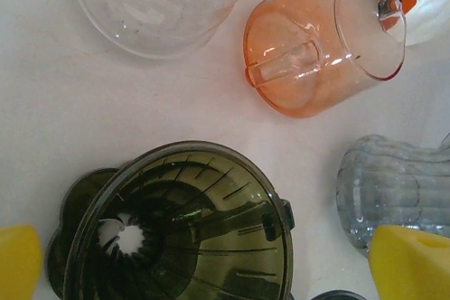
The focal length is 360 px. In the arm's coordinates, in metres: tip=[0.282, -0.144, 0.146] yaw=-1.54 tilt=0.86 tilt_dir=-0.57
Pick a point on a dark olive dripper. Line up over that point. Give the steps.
Dark olive dripper: at (182, 242)
Going straight down, the gripper lands at: (88, 218)
Error right in the image ≈ 0.053 m
Error up in the image ≈ -0.016 m
Image right, in the arm's axes = (cos(yaw), sin(yaw)) = (cos(-1.54), sin(-1.54)) = (0.031, -1.000)
Image up, in the arm's axes = (-sin(yaw), cos(yaw)) = (1.000, 0.031)
Move = error right × image right + error up × image up = 0.053 × (0.031, -1.000) + (-0.016) × (1.000, 0.031) = (-0.014, -0.053) m
Goal = tip + move = (0.282, -0.144) + (-0.014, -0.053) = (0.268, -0.197) m
Length of the move = √((-0.014)² + (-0.053)²) = 0.055 m
Lined up to begin with (within 0.02 m)? 0.055 ≥ 0.02, so no
